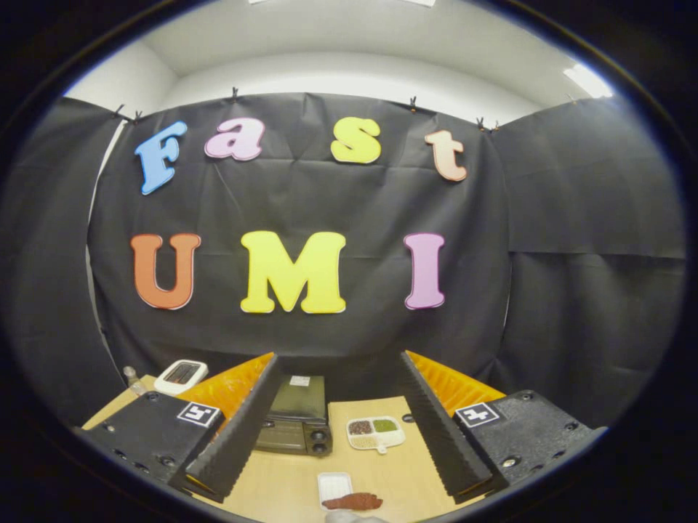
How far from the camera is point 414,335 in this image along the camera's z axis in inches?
31.70

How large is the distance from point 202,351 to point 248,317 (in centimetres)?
25.1

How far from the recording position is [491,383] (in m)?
0.806

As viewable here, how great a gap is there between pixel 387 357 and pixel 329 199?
26.89 inches

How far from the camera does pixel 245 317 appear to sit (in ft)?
2.341

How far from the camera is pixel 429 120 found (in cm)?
83.3

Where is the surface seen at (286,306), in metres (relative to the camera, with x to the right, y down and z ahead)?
(-0.209, 0.170, 0.747)

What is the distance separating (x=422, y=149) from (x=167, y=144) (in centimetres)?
110.5

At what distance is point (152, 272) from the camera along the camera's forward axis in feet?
2.097

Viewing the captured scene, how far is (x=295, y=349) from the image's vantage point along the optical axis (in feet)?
2.398

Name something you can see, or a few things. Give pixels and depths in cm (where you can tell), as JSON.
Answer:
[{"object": "sectioned white dish", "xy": [376, 432], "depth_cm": 48.9}, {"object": "boxy dark toaster oven", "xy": [295, 425], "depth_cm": 34.8}, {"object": "small white tray", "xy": [334, 484]}]

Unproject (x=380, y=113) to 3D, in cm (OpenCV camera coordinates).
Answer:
(14.0, -72.5, 79.8)

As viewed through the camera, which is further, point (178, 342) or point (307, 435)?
point (178, 342)

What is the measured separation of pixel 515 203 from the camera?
0.786 metres

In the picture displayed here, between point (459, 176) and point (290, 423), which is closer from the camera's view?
point (290, 423)

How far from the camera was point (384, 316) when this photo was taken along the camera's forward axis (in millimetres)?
786

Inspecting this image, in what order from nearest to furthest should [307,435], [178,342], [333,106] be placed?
1. [307,435]
2. [178,342]
3. [333,106]

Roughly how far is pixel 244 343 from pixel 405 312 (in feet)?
1.891
